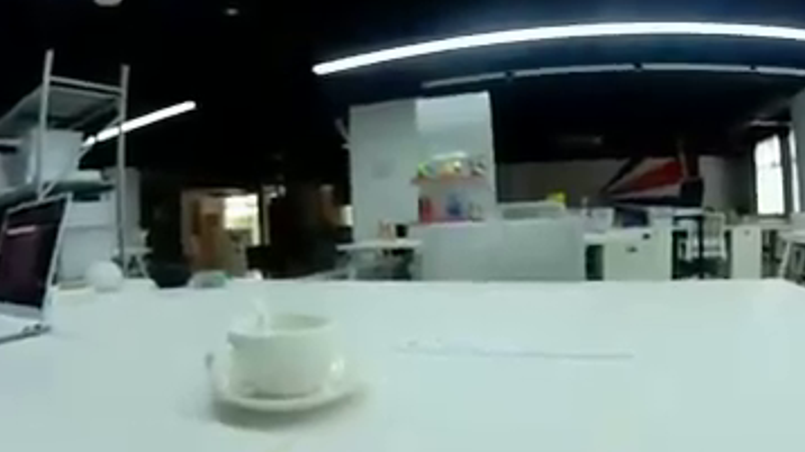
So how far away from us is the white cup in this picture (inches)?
14.4
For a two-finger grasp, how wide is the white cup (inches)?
3.4
